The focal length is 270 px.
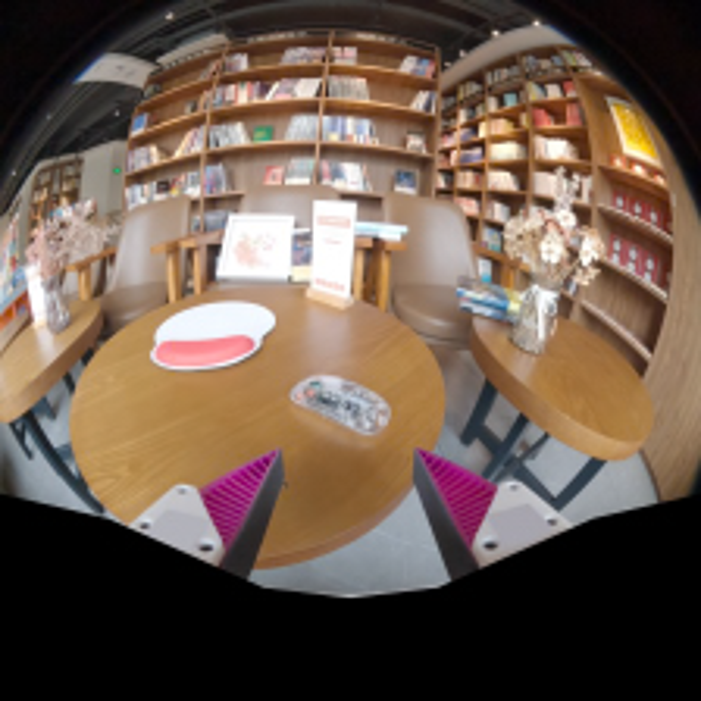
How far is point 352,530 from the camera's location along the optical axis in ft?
0.625

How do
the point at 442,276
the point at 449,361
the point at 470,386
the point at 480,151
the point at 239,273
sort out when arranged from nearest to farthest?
the point at 239,273 < the point at 442,276 < the point at 470,386 < the point at 449,361 < the point at 480,151

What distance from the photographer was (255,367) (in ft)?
1.201

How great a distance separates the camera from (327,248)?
1.793 ft

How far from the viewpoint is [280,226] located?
3.418 ft

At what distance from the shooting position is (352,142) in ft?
5.126

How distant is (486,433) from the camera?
2.773ft

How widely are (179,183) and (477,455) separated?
2.717m

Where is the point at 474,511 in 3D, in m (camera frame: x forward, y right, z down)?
(0.084, 0.048, 0.063)

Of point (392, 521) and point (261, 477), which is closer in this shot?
point (261, 477)

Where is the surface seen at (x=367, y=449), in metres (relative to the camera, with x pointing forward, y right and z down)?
(0.265, 0.017, 0.101)

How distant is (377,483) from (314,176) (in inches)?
80.03

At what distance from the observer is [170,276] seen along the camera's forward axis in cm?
82.8

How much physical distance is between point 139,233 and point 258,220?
672mm

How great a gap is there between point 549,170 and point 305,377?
2.809m

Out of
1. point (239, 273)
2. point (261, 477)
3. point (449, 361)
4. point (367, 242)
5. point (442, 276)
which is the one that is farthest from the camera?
point (449, 361)

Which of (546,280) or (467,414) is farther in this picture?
(467,414)

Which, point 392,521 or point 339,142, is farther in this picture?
point 339,142

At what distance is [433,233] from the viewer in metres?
1.146

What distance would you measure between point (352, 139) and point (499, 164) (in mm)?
1738

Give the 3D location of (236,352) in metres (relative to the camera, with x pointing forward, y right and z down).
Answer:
(0.371, -0.164, 0.004)

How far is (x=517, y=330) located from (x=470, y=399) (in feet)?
2.542

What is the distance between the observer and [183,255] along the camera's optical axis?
0.970 metres
